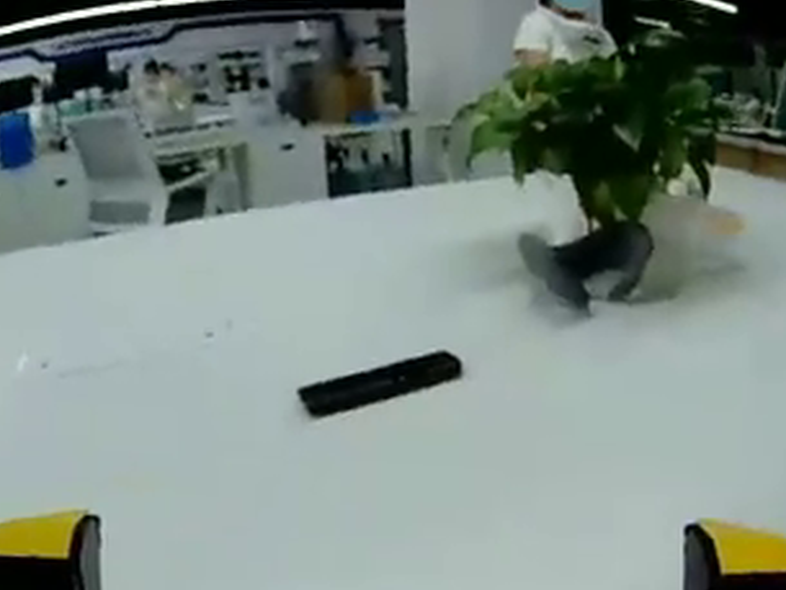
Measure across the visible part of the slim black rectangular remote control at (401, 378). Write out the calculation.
True size: about 14.5 cm
Edge pixels: (302, 405), (459, 363)
Size in pixels = sqrt((459 - 302)^2 + (405 - 363)^2) = 163 px
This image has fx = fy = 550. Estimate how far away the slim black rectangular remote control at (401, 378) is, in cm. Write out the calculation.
Depth = focal length * true size / size in pixels = 550 * 14.5 / 163 = 48.9 cm
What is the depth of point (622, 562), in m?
0.265
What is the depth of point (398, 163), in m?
3.621
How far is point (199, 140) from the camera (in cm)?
263.1
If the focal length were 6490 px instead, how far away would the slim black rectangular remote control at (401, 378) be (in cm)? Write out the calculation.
Depth = focal length * true size / size in pixels = 6490 * 14.5 / 163 = 577.3 cm
